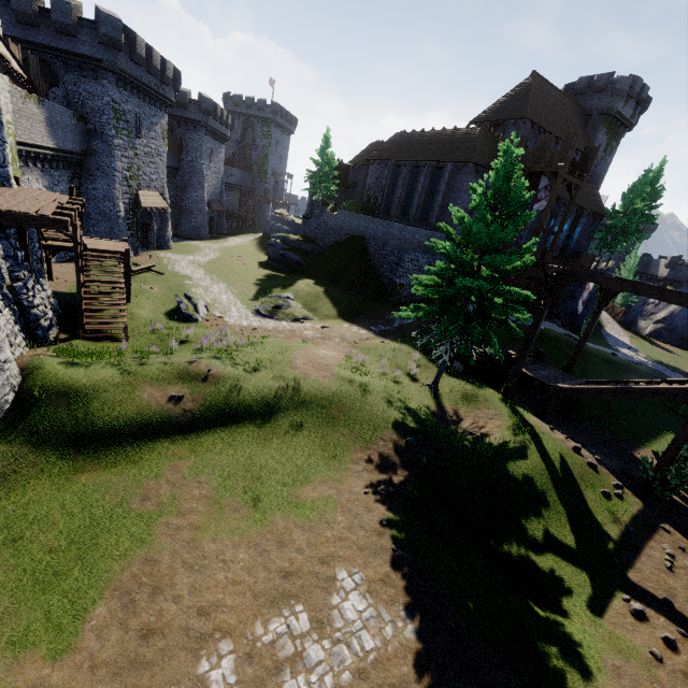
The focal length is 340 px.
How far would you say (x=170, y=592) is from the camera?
23.3ft

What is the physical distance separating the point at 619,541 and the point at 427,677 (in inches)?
301

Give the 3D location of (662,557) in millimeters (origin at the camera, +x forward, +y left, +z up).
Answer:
(9891, -9164, -6135)

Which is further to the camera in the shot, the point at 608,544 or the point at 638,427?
the point at 638,427

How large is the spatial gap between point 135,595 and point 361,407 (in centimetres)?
913

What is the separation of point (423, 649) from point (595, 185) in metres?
57.2

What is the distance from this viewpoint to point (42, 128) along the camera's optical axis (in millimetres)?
20531

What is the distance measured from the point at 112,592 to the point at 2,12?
3737 cm

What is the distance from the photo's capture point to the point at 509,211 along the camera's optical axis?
525 inches

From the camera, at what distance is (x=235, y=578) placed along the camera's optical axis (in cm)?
760

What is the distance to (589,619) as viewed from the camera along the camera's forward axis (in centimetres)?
816

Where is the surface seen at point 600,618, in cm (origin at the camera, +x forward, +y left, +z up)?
(818, -610, -653)

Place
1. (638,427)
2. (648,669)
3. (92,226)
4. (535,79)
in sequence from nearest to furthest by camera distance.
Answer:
(648,669)
(638,427)
(92,226)
(535,79)

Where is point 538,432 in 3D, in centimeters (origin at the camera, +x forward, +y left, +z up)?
(1422, -802, -367)

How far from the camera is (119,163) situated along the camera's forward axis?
2844 cm

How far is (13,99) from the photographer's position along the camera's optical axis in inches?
696

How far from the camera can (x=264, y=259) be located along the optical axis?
145 feet

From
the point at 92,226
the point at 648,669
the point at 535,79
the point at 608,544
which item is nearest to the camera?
the point at 648,669

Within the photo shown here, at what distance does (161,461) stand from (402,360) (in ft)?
43.4

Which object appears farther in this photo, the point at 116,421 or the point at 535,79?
the point at 535,79

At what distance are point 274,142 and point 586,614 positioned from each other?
7997cm

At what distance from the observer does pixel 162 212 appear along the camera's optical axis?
1447 inches

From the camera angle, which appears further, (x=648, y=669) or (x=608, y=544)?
(x=608, y=544)
